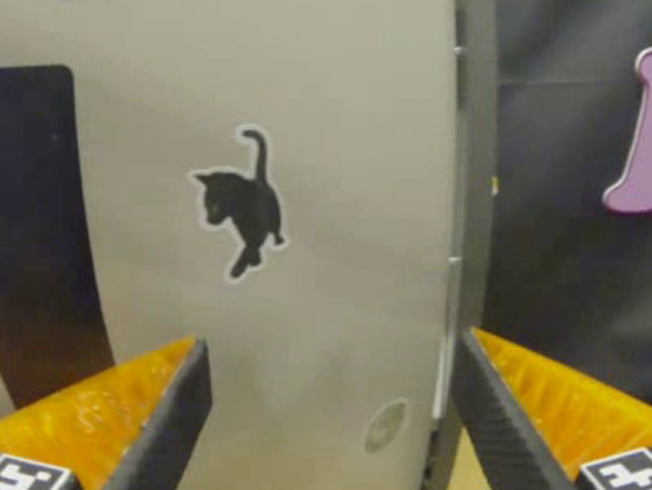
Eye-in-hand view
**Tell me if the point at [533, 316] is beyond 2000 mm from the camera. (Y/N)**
N

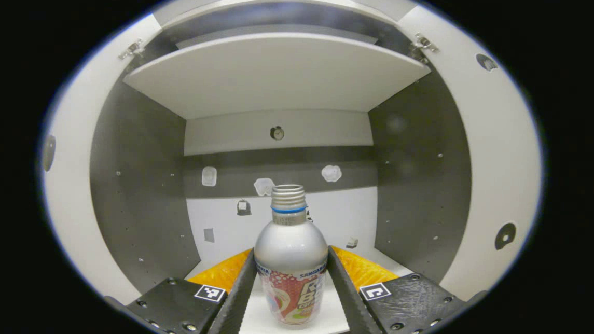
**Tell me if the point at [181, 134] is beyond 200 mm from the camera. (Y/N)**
Y

